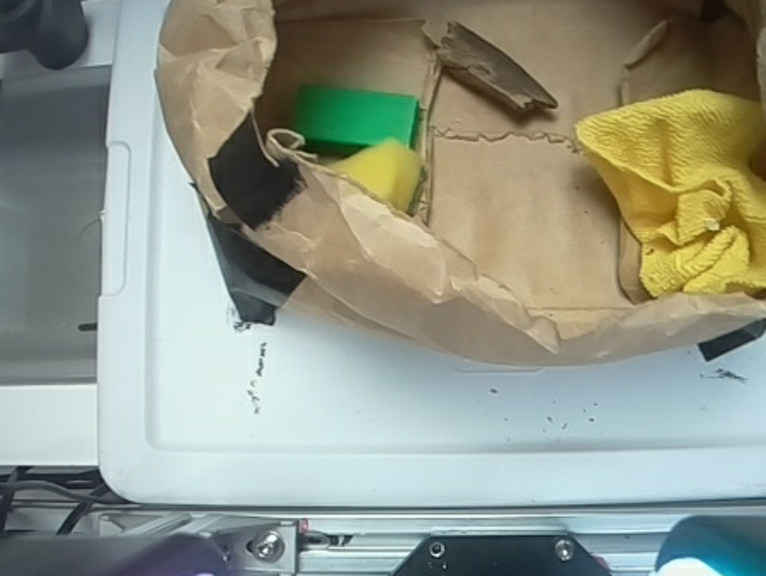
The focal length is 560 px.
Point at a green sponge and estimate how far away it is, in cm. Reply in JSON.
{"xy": [341, 120], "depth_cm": 27.8}
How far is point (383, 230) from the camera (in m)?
0.164
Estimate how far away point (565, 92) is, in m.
0.292
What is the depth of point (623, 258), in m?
0.280
